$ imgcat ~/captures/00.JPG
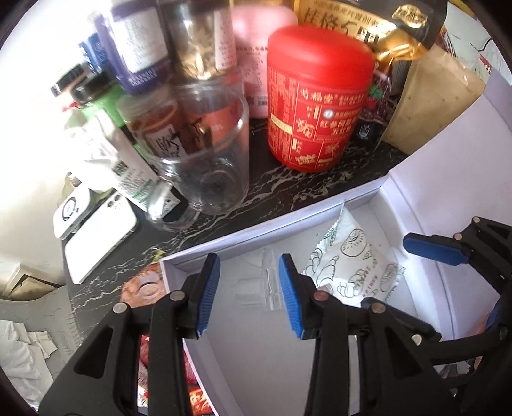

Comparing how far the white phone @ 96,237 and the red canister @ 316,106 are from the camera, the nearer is the red canister.
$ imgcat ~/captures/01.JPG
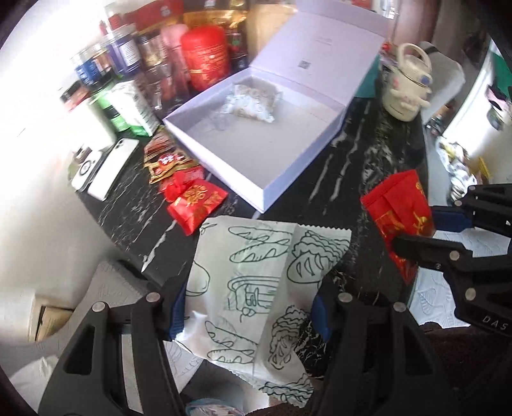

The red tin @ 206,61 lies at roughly 32.5 cm from the camera.
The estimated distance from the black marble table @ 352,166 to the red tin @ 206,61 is 35.5 cm.
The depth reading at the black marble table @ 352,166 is 29.1 cm.
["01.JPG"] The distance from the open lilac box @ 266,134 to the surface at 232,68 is 27.1 cm.
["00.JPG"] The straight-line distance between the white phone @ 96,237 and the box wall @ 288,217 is 24.3 cm.
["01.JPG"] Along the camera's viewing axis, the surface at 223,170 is 25.9 cm out.
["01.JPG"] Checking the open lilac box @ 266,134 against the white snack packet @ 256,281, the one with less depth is the white snack packet.
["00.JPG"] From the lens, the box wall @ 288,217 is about 14.9 cm away.
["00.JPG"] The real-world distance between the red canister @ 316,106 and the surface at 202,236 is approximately 16.9 cm.
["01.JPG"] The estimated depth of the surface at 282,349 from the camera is 6.4 cm.
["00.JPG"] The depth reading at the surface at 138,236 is 20.8 cm.
